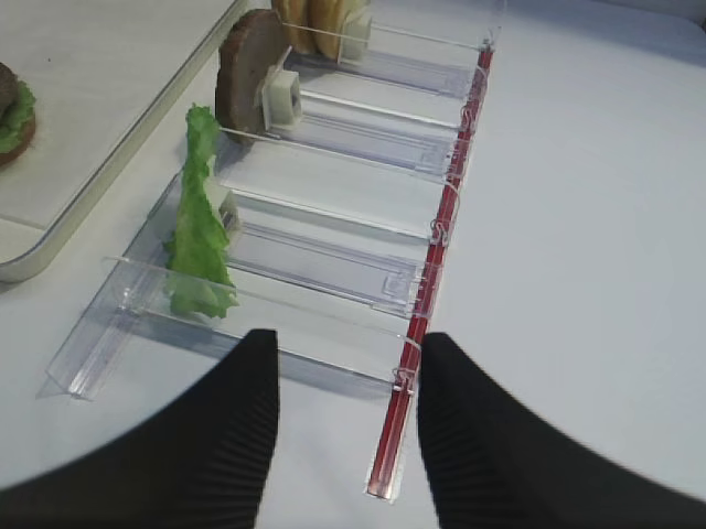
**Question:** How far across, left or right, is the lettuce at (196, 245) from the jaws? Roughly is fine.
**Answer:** Left 8 centimeters

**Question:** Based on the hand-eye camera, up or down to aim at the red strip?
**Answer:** Down

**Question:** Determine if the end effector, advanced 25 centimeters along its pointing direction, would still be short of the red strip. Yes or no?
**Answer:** No

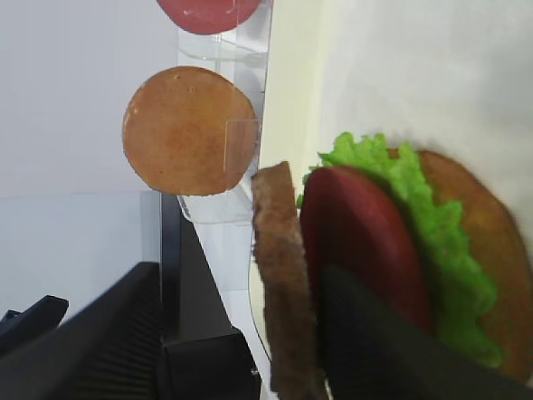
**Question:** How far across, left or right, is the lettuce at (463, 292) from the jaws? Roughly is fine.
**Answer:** Right 6 centimeters

